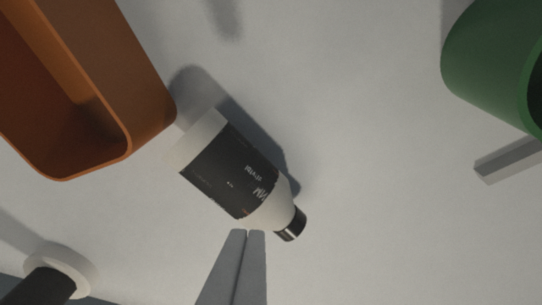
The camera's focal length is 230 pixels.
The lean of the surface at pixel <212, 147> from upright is 48°.
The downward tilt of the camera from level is 61°.
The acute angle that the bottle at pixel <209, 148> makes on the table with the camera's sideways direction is 47°.
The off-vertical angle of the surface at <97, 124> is 89°.
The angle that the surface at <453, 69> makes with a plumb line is 2°.
